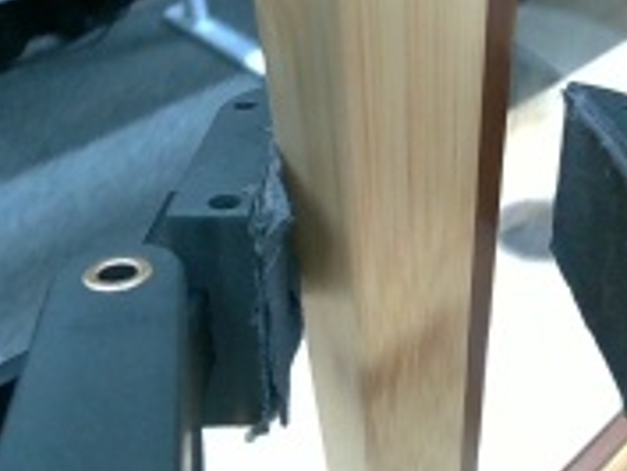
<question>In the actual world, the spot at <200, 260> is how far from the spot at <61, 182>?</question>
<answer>161.5 centimetres</answer>
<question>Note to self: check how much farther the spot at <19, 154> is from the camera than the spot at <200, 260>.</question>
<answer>163.3 centimetres</answer>
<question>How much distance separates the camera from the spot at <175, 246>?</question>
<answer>8.1 centimetres</answer>
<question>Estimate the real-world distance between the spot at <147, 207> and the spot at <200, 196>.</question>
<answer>147.1 centimetres</answer>
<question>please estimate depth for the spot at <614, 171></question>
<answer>8.8 centimetres</answer>
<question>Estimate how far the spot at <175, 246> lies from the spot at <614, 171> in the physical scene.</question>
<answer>5.1 centimetres</answer>
